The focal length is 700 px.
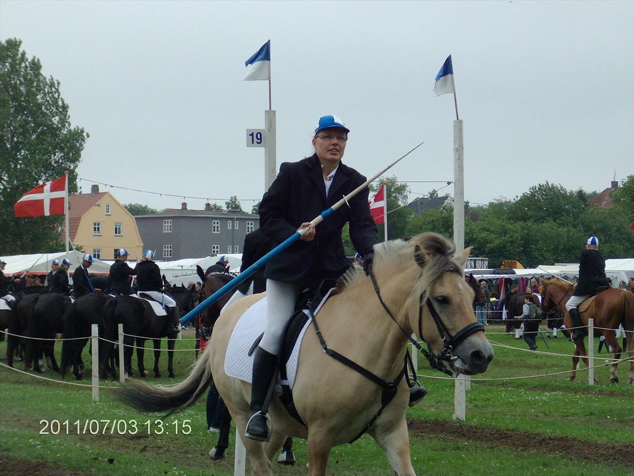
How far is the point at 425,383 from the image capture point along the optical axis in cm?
1456

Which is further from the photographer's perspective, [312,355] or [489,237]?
[489,237]

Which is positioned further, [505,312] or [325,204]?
[505,312]

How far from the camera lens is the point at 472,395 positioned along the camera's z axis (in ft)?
42.4

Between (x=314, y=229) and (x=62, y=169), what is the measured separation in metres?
50.0

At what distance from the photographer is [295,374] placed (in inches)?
194

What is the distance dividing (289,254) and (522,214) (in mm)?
69079

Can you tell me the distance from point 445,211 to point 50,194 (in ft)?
153

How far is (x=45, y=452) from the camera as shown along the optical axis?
7895mm

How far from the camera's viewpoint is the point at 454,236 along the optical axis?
9.97 metres

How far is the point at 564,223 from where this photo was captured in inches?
2744

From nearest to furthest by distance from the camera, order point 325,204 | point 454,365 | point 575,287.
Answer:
point 454,365
point 325,204
point 575,287

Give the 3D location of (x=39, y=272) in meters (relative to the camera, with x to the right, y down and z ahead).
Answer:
(-13.55, 1.68, 34.34)

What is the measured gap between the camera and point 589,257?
618 inches

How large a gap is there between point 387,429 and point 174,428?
5.66m

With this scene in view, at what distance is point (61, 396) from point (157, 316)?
14.2 feet

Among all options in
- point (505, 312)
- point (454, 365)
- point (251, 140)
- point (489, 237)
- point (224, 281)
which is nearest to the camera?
point (454, 365)

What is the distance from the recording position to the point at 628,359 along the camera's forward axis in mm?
10875

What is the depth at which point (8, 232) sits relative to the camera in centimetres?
4825

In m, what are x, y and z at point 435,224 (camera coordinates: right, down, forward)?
(9.70, -1.08, 57.31)

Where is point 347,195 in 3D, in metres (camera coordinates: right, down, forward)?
(0.23, -0.32, 5.21)

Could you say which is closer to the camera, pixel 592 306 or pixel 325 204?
pixel 325 204

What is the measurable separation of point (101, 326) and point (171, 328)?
163 centimetres
